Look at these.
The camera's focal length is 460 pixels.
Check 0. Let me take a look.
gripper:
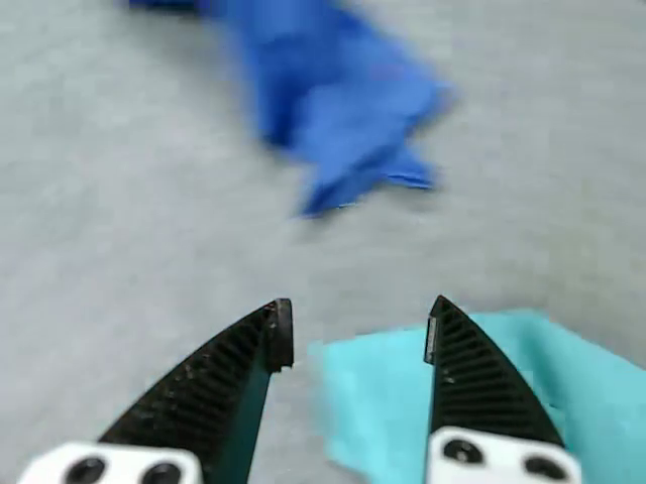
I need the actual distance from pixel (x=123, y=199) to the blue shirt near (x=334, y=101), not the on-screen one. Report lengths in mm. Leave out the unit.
169
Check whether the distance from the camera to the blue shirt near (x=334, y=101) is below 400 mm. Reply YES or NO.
YES
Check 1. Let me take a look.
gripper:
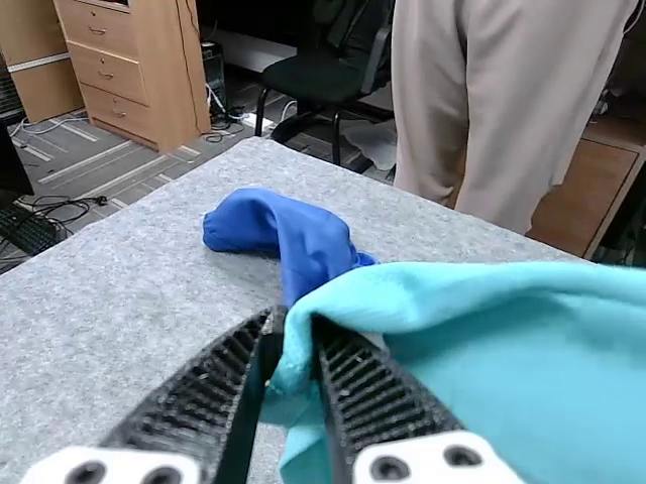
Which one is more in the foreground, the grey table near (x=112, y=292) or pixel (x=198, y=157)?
grey table near (x=112, y=292)
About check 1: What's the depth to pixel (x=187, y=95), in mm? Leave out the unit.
2067
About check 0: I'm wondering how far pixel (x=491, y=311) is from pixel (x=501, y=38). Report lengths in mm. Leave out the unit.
199
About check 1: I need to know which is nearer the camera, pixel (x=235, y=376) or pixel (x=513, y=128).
pixel (x=235, y=376)
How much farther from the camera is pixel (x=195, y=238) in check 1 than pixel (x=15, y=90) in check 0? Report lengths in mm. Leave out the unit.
233
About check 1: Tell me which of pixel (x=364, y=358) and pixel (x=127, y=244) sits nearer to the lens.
pixel (x=364, y=358)
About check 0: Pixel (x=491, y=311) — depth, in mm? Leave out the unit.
307
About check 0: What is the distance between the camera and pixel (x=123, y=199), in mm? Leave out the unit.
339
